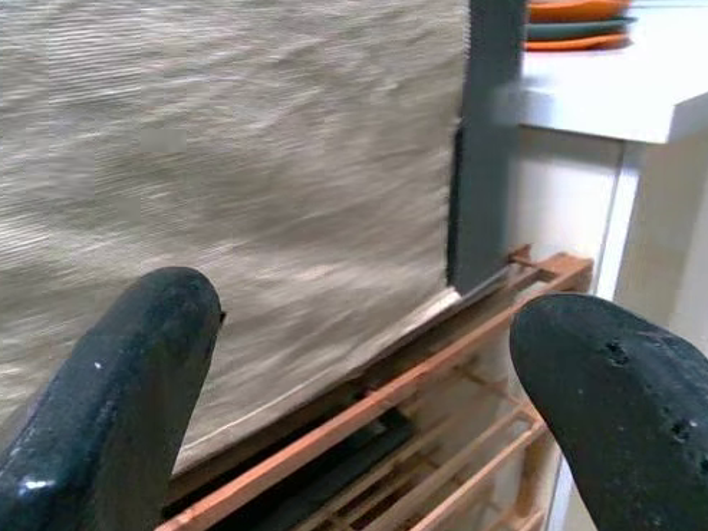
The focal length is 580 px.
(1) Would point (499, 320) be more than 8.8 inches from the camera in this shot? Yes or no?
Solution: Yes.
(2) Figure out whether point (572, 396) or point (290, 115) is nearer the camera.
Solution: Point (572, 396).
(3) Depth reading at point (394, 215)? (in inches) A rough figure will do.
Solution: Approximately 15 inches.
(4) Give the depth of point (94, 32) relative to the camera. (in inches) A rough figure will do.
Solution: Approximately 9 inches.
